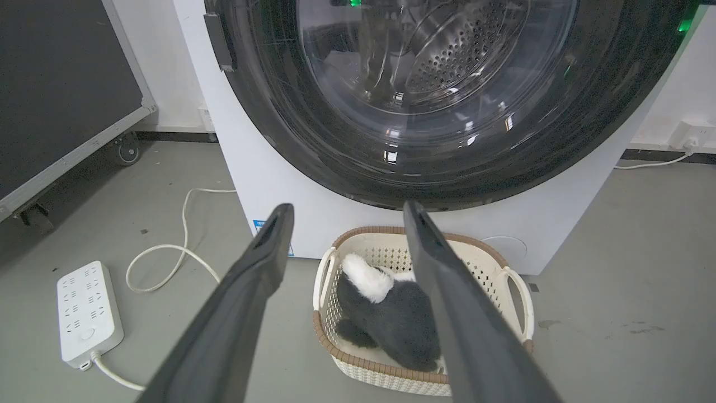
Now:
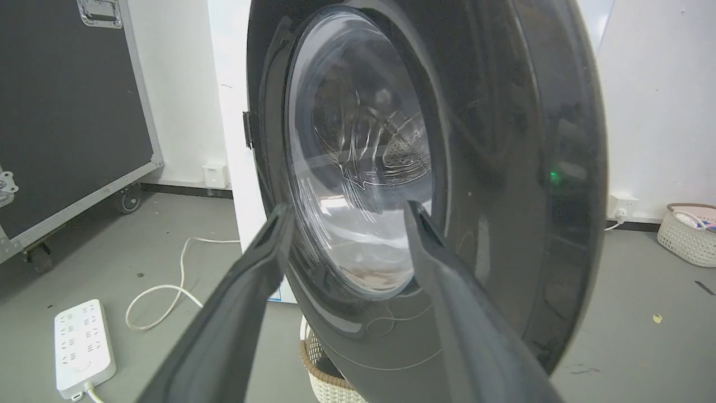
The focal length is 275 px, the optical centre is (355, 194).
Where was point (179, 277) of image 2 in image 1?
[183, 234]
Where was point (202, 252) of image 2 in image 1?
[208, 203]
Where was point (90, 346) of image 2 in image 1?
[93, 313]
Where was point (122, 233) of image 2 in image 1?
[123, 187]
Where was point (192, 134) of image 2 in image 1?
[180, 70]
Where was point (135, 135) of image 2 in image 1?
[117, 76]
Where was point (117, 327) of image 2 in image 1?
[122, 289]
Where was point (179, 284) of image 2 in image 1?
[182, 242]
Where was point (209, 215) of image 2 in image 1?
[213, 163]
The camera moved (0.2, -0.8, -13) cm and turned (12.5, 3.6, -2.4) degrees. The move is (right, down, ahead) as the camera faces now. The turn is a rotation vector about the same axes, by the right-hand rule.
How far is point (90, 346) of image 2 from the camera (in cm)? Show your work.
Same point in image 1: (93, 313)
Lens distortion: too large to triangulate
Estimated depth ≈ 56.7 cm
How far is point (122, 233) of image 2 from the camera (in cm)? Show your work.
Same point in image 1: (123, 187)
Lens distortion: small
With the camera's turn undone = (123, 187) rotated by (-12.5, -3.6, 2.4) degrees = (87, 238)
Disparity in x = 87 − 122 = -35 px
Pixels from centre = 87 − 355 = -268 px
Depth = (focal length × move right − pixels from centre × move ahead) ÷ disparity = (275 × 0.2 − (-268) × (-13)) ÷ (-35) = (55 − 3484) ÷ (-35) = -3429 ÷ (-35) = 98.0 cm
